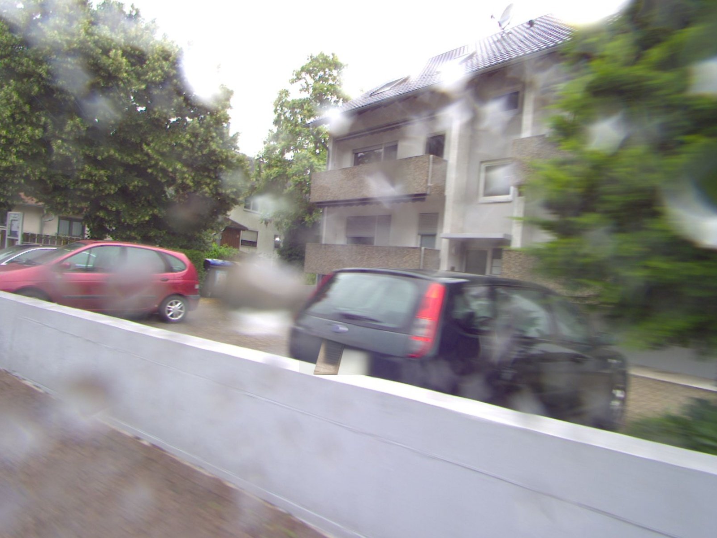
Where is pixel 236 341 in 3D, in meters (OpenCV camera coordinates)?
(-2.30, 1.32, 8.28)

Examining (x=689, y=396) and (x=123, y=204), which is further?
(x=123, y=204)

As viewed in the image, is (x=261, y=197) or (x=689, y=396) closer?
(x=689, y=396)

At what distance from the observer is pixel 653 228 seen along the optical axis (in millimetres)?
2332

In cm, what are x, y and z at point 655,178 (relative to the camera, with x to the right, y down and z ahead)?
(141, -41, 213)

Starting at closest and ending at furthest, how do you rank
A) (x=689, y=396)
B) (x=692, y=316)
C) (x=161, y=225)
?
(x=692, y=316)
(x=689, y=396)
(x=161, y=225)

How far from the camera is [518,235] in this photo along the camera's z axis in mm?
12355

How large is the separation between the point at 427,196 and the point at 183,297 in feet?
25.8

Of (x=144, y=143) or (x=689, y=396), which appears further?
(x=144, y=143)

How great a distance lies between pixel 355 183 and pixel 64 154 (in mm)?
8980

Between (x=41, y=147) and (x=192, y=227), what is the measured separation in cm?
533

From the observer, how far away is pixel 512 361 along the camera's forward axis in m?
2.96

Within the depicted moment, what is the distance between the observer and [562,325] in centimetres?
252

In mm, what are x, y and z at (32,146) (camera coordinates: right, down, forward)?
(-9072, -3262, 12272)

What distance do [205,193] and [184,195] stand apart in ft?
10.4

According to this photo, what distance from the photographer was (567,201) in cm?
252

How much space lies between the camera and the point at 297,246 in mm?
30481

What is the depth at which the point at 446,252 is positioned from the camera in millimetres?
14169

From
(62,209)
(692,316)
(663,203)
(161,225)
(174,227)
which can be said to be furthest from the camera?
(161,225)

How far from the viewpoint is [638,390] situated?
298 inches

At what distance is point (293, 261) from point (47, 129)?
1749cm

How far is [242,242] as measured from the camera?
36129 mm

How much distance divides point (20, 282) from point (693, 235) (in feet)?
29.8
